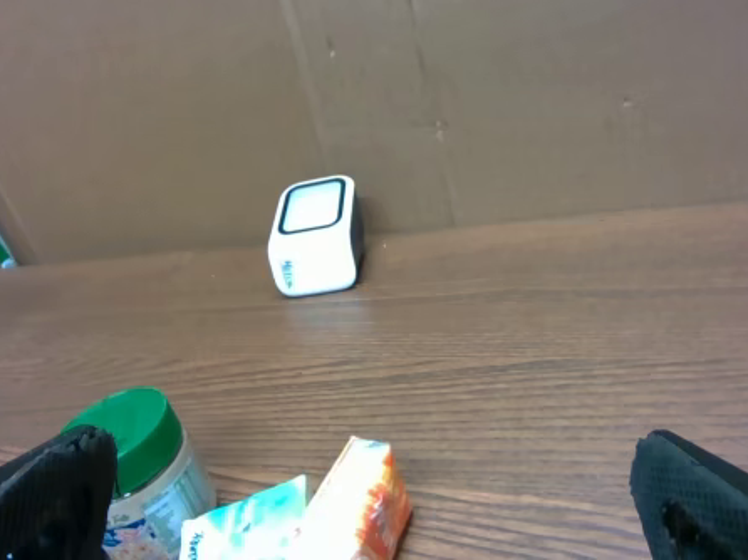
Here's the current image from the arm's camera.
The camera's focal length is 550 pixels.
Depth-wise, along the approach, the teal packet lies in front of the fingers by 12.3 centimeters.
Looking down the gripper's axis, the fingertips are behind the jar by 13.3 centimeters.
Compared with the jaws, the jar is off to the left.
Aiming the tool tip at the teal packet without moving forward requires 6.9 centimeters left and 17.5 centimeters down.
